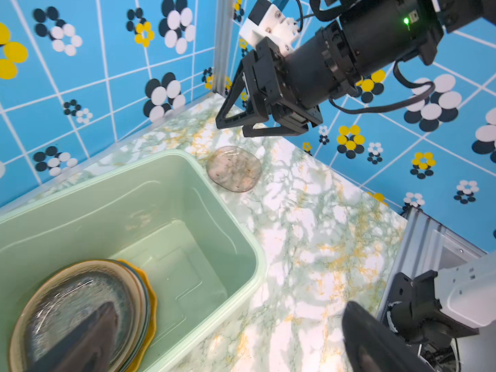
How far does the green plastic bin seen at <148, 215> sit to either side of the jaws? Left by 153 millimeters
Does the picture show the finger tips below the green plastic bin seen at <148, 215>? Yes
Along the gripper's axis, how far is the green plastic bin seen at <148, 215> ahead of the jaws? 325 millimeters
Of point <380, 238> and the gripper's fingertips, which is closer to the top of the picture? Point <380, 238>
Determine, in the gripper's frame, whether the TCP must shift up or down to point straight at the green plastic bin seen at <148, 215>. Down
